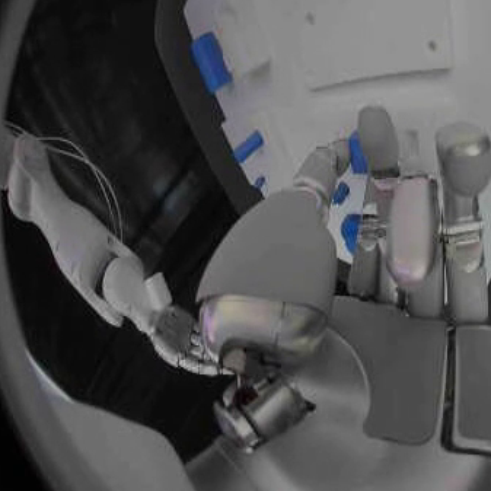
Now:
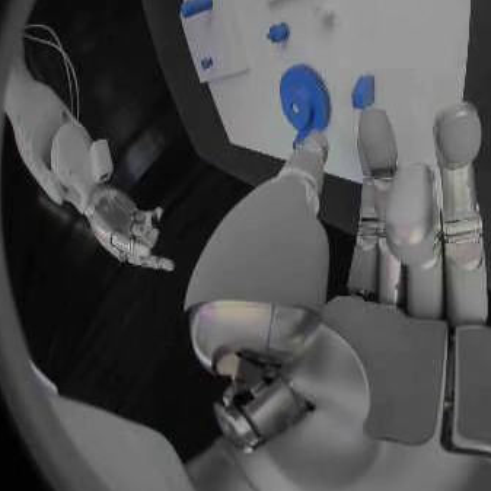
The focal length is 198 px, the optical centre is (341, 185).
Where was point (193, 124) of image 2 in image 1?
[237, 197]
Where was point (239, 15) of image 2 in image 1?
[293, 155]
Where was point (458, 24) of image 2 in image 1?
out of view
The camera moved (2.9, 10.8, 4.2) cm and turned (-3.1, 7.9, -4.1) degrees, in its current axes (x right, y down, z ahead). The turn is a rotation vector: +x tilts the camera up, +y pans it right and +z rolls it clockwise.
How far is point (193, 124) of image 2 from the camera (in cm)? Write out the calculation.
Same point in image 1: (237, 197)
Lens distortion: too large to triangulate
Estimated depth ≈ 44.2 cm
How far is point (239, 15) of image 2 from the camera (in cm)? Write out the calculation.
Same point in image 1: (293, 155)
Lens distortion: too large to triangulate
Estimated depth ≈ 17.5 cm
